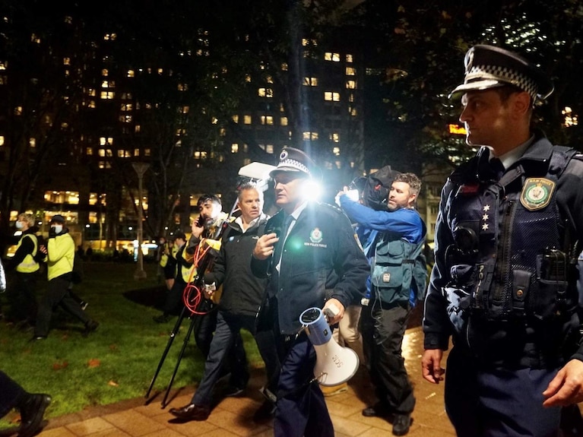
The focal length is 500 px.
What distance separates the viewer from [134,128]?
3291cm

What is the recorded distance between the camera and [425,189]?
74238 mm

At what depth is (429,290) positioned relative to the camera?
8.32ft

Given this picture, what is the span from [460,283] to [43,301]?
7467 millimetres

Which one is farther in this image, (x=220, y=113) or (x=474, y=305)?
(x=220, y=113)

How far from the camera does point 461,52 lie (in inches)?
385

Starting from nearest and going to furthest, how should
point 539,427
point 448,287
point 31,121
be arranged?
point 539,427, point 448,287, point 31,121

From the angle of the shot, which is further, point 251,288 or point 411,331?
point 411,331

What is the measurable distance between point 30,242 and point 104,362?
3.31 metres

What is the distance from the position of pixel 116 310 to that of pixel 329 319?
9.10 m

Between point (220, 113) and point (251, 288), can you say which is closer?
point (251, 288)

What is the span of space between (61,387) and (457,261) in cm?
499

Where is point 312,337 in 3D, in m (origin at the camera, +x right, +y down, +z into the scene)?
(0.13, 0.73, 3.08)

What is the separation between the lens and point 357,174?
662 inches

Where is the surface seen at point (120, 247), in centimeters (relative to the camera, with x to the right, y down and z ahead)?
(-2671, 451, 7915)

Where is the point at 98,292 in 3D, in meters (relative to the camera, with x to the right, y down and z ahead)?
(-5.77, 2.21, 15.16)

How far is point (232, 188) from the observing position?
49056 millimetres

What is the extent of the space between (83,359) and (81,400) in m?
1.78

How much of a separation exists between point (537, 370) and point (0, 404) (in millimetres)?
3963

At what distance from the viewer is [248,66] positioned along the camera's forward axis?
9.87 m

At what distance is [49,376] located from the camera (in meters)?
6.02

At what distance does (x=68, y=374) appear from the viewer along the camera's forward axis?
6112 millimetres

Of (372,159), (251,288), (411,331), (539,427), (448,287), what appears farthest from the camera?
(372,159)
